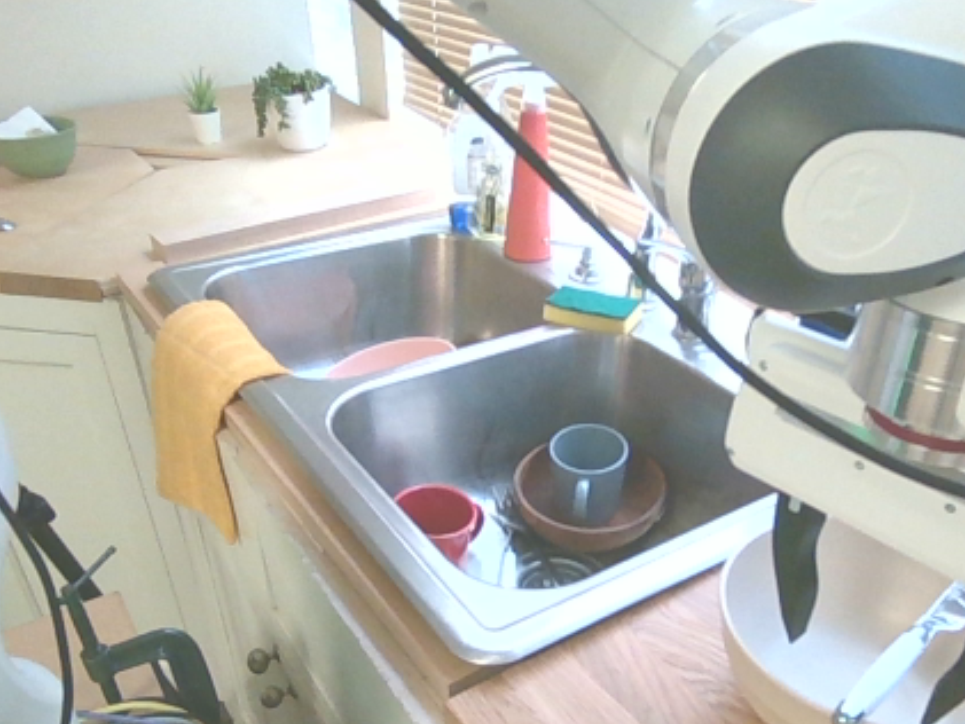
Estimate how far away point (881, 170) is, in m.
0.274
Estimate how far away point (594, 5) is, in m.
0.352
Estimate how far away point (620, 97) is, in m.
0.367
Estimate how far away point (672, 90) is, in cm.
31.5
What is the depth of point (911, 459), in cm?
39.9
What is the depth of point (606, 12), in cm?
35.5
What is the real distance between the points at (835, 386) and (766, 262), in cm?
13.7
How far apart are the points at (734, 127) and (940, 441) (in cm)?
17.0
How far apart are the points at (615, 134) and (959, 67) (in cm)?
14.1
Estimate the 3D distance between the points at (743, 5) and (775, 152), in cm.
8.4
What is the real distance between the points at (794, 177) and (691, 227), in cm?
3.9
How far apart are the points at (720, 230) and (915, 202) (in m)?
0.059
